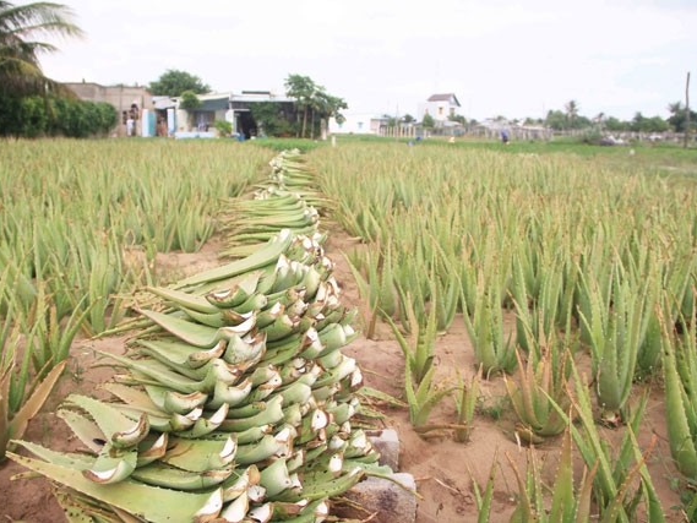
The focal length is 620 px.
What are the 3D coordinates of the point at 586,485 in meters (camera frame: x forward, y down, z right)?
(1.15, 0.42, 0.44)

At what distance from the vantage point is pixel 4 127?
20.8 m

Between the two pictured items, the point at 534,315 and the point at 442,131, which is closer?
the point at 534,315

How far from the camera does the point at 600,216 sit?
367 centimetres

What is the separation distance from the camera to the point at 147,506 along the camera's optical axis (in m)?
1.12

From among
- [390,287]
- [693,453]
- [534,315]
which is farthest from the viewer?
[390,287]

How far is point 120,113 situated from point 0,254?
37.7 meters

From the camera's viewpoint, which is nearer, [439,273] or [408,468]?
[408,468]

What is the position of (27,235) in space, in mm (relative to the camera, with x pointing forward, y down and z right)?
(2991, -124, -1550)

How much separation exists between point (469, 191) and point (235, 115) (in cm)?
3782

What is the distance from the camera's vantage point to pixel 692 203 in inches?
162

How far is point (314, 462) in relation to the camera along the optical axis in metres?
1.41

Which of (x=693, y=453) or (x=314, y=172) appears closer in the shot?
(x=693, y=453)

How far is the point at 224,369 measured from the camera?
4.20 ft

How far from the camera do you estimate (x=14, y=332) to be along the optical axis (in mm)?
1644

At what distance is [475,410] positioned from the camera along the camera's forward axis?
209 centimetres

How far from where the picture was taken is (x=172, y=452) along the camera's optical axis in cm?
124

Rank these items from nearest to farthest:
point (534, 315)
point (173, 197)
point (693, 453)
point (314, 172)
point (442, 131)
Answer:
point (693, 453) < point (534, 315) < point (173, 197) < point (314, 172) < point (442, 131)

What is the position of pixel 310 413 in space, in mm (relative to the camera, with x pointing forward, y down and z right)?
(1388, 340, -85)

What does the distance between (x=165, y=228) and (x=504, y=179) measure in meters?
3.39

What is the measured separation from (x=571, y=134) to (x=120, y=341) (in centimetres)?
6140

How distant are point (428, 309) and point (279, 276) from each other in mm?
1531

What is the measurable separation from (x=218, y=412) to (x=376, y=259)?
1.78m
